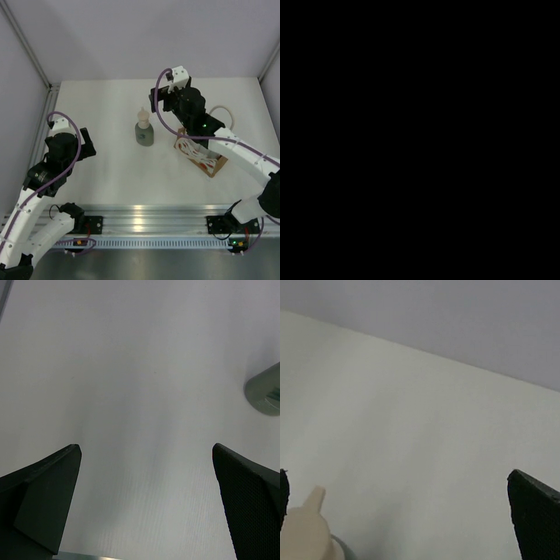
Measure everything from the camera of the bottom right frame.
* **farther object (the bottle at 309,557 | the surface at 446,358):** the surface at 446,358
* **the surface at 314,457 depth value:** 0.503 meters
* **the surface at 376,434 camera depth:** 0.527 meters
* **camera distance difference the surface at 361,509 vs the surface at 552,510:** 0.351 meters
